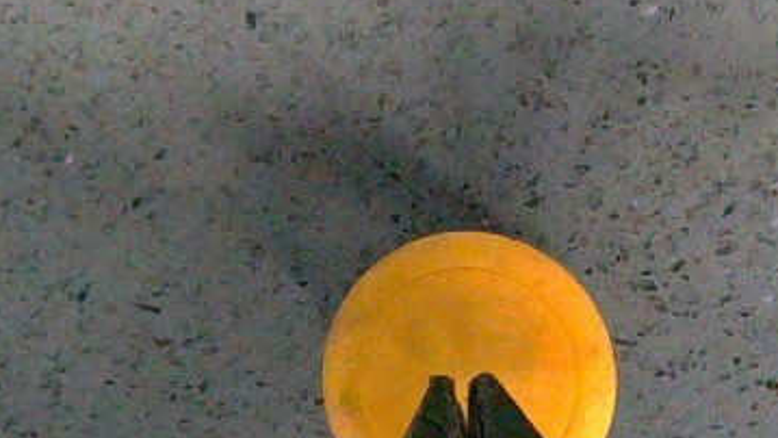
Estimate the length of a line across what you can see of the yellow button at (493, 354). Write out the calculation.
Actual size ≈ 3.8 cm
Edge pixels: (323, 363), (615, 348)
Size in pixels = √((615 - 323)² + (363 - 348)²) = 292 px
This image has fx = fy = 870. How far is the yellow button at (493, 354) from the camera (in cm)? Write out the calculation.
Depth = focal length × actual size / size in pixels = 870 × 3.8 / 292 = 11.3 cm
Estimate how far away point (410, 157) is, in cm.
19.1
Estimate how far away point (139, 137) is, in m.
0.20
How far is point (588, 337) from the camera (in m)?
0.11
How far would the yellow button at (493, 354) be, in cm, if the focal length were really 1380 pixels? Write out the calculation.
Depth = focal length × actual size / size in pixels = 1380 × 3.8 / 292 = 18.0 cm
